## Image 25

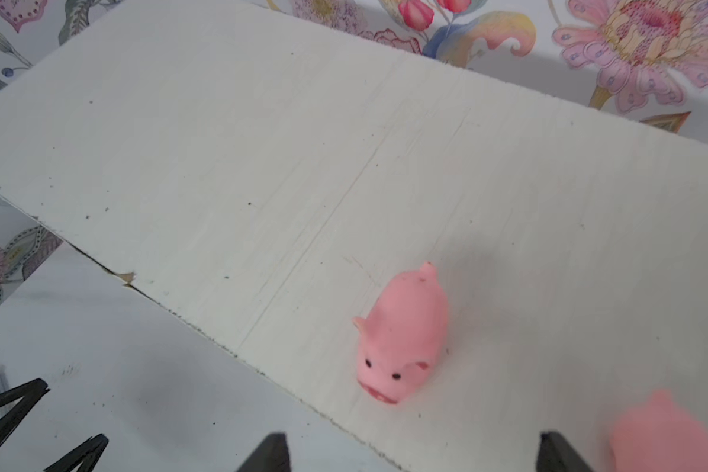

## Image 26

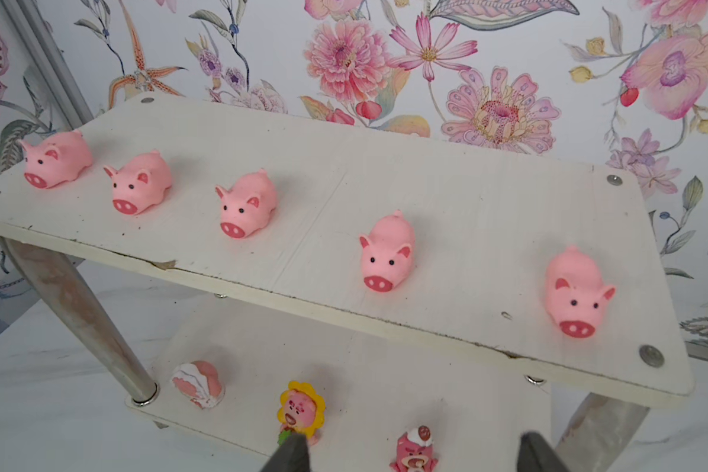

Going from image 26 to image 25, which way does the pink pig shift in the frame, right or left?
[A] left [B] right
A
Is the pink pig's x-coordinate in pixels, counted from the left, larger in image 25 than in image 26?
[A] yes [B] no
B
